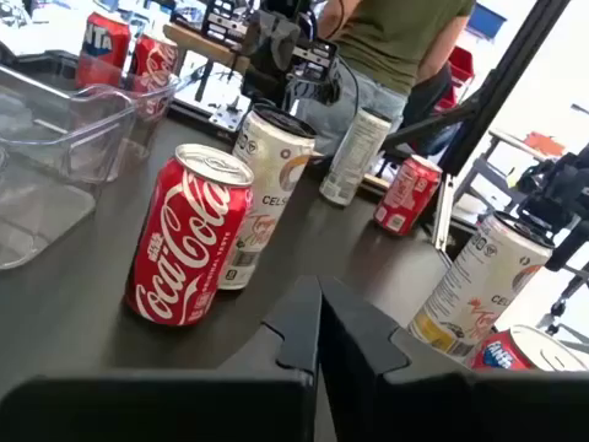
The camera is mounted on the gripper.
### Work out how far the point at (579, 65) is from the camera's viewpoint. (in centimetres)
275.0 cm.

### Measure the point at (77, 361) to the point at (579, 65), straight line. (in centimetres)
344.6 cm.

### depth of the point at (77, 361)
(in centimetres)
22.7 cm.

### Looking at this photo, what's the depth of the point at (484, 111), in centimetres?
71.7 cm.

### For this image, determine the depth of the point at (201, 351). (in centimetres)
27.1 cm.

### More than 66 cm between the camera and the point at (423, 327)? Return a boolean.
False

